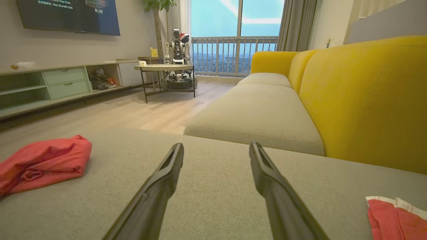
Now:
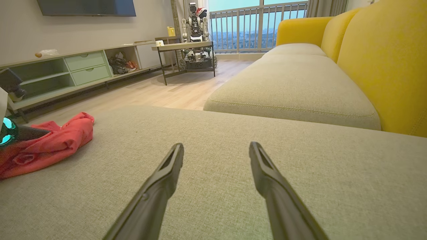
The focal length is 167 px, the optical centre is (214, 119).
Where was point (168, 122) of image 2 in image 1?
[155, 146]
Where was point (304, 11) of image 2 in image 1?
[275, 44]
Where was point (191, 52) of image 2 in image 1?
[173, 73]
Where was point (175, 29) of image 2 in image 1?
[158, 50]
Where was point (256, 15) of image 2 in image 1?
[233, 44]
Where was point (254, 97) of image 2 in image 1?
[227, 123]
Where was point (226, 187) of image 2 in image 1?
[201, 196]
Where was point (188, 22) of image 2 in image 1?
[171, 46]
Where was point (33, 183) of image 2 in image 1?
[42, 197]
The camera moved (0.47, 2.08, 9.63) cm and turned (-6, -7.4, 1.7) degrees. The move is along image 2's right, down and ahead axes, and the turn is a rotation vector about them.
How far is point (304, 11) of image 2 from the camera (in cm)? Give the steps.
Same point in image 1: (275, 44)
Lens distortion: small
Without the rotation = (275, 44) rotated by (6, 7.4, -1.7) degrees = (302, 14)
Parallax in y = 14 − 11 = 3 px, too small to triangulate
Depth by eye ≈ 259.1 cm
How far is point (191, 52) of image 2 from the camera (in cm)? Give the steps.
Same point in image 1: (173, 73)
Lens distortion: small
Without the rotation = (173, 73) rotated by (6, 7.4, -1.7) degrees = (193, 56)
Parallax in y = 56 − 52 = 4 px, too small to triangulate
Depth by eye ≈ 271.9 cm
